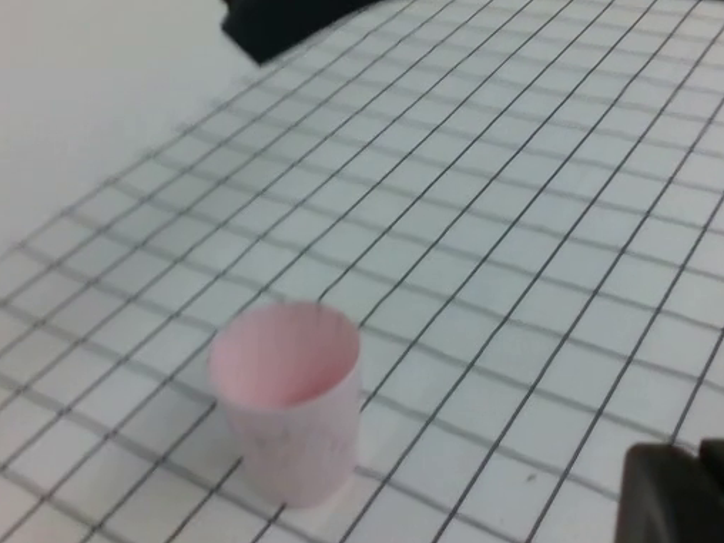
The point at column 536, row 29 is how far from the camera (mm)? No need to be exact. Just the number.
1003
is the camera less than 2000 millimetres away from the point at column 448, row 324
Yes
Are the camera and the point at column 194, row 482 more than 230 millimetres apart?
Yes
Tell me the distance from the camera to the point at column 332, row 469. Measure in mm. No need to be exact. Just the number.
468
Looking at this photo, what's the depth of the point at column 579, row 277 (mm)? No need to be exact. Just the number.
635
